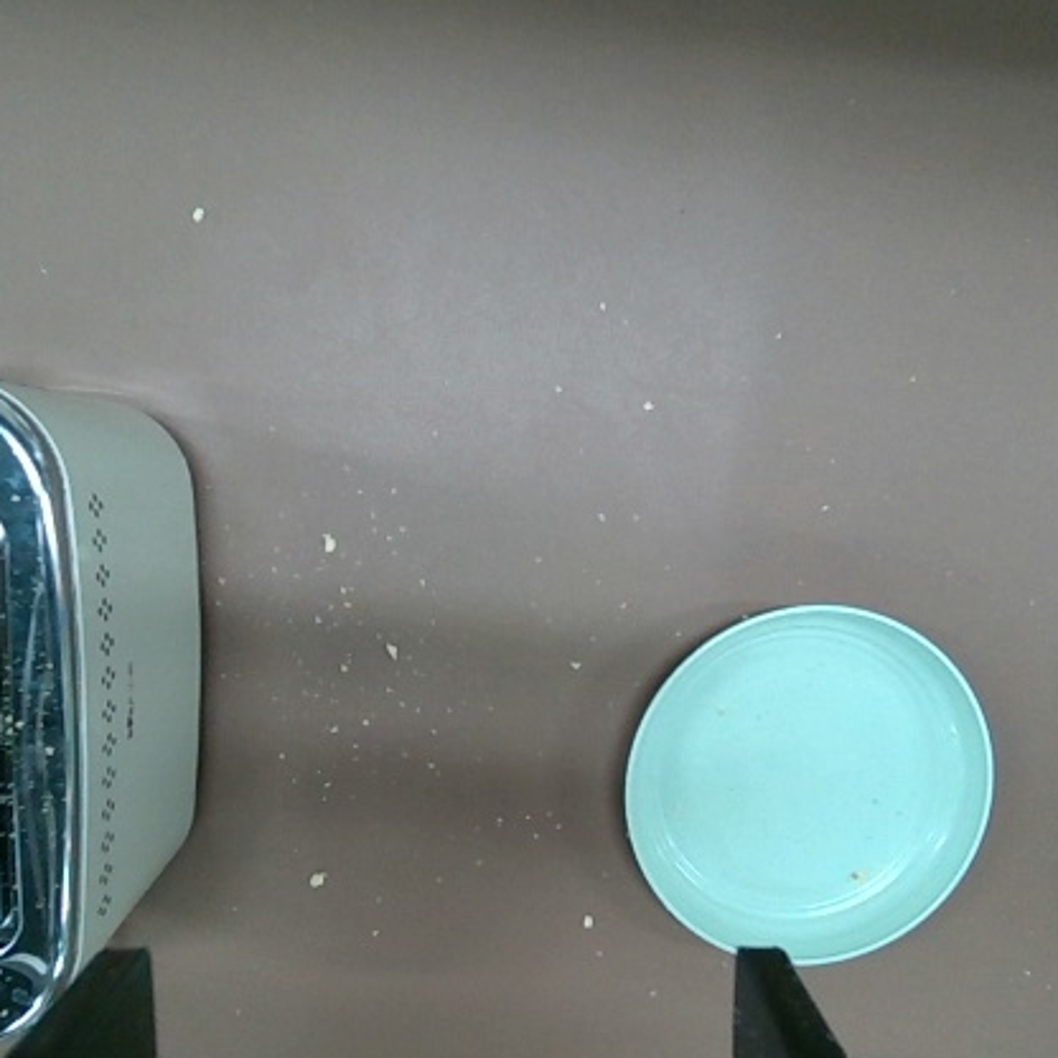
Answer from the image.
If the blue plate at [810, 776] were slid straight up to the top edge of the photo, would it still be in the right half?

yes

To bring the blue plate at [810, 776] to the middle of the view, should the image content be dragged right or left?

left

